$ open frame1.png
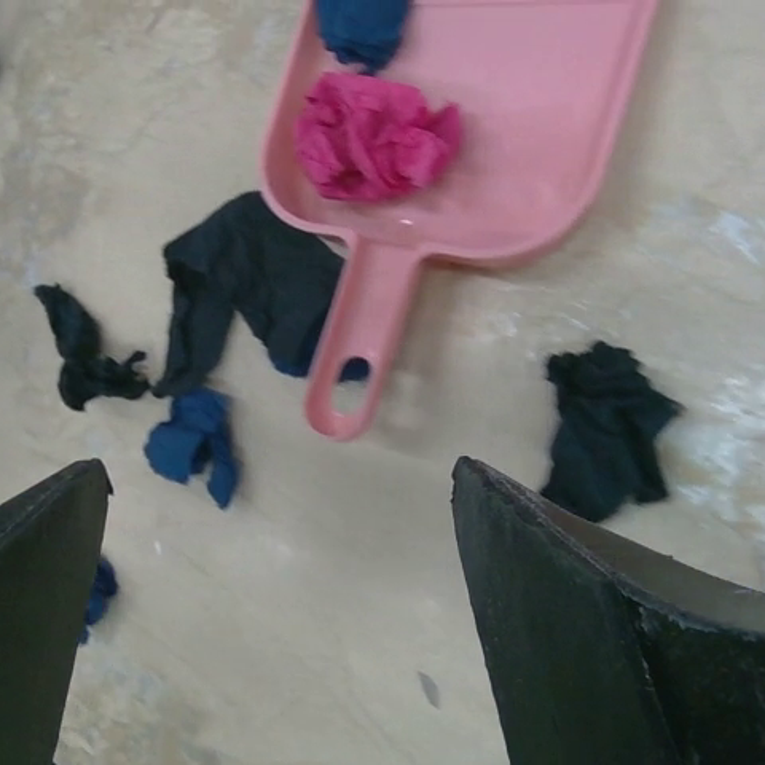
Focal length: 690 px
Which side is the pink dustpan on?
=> right
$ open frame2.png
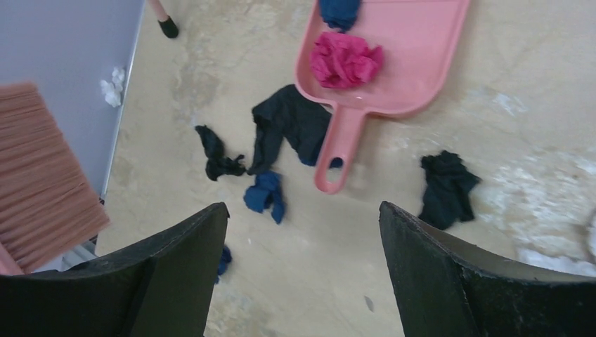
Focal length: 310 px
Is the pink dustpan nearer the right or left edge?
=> right
